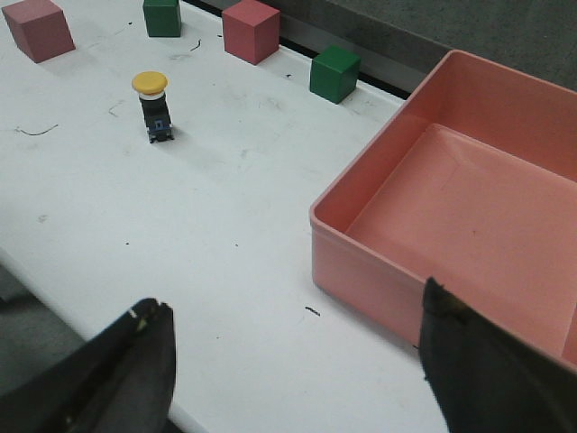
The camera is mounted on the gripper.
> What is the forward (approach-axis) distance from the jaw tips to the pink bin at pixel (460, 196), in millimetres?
Approx. 381 millimetres.
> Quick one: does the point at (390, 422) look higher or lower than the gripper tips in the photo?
In the photo, the point at (390, 422) appears lower than the gripper tips.
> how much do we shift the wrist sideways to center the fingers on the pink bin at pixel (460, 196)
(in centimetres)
Around 19.2 centimetres to the right.
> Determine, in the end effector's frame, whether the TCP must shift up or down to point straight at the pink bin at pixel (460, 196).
Go down.
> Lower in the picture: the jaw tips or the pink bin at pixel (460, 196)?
In the picture, the jaw tips appear lower than the pink bin at pixel (460, 196).
